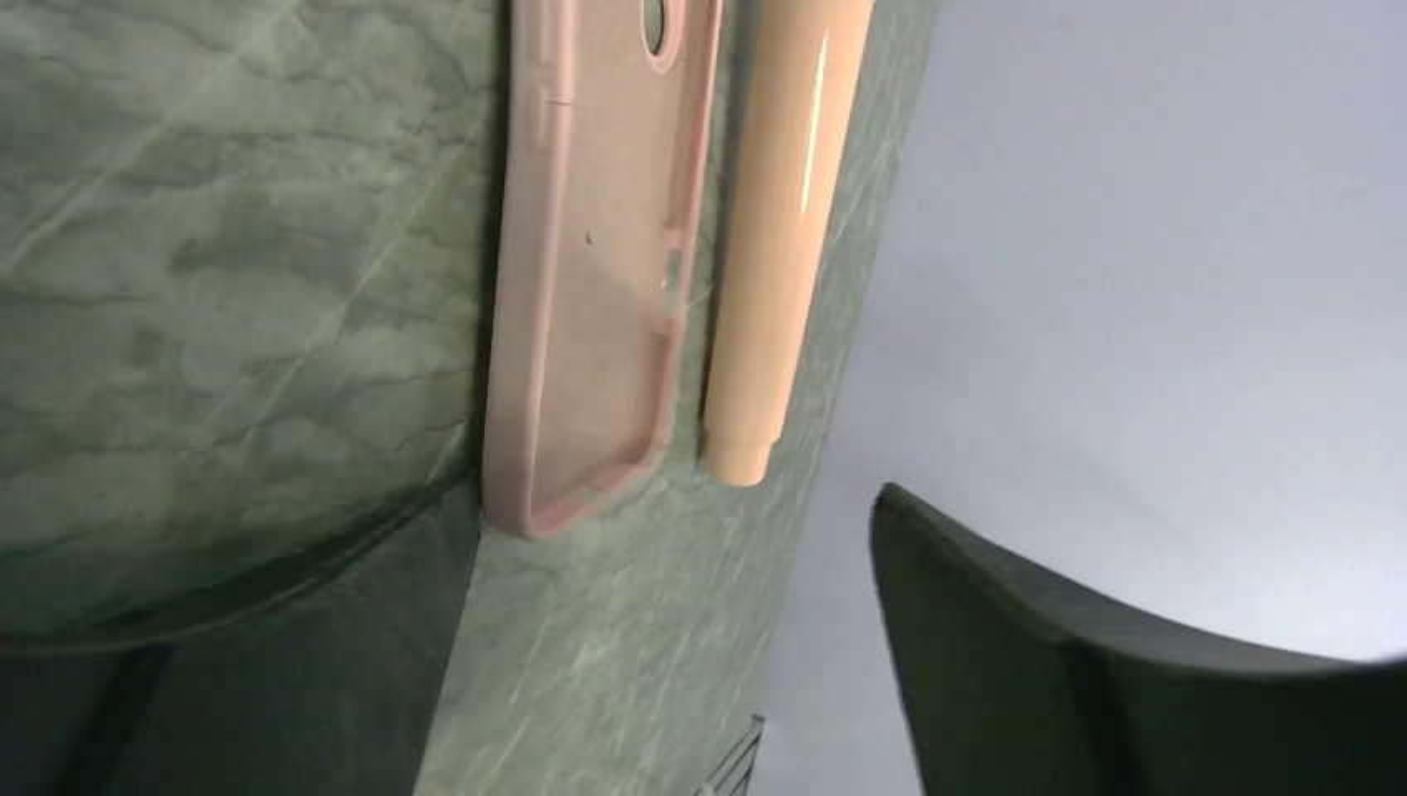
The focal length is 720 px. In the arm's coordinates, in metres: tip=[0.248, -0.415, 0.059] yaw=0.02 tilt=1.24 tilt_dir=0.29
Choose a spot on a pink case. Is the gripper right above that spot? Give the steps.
Pink case: at (608, 106)
Spot straight below the gripper: (545, 453)
Offset right in the picture ≈ 0.054 m
Offset up in the picture ≈ 0.059 m
Picture right, in the arm's axes = (cos(yaw), sin(yaw)) = (cos(0.02), sin(0.02)) = (1.000, 0.020)
Picture up, in the arm's axes = (-sin(yaw), cos(yaw)) = (-0.020, 1.000)
Move = offset right · picture right + offset up · picture up = 0.054 · (1.000, 0.020) + 0.059 · (-0.020, 1.000) = (0.053, 0.060) m
Goal = tip + move = (0.248, -0.415) + (0.053, 0.060) = (0.301, -0.355) m
Length of the move = √(0.053² + 0.060²) = 0.080 m
Lined up (within 0.02 m)? 0.080 ≥ 0.02, so no
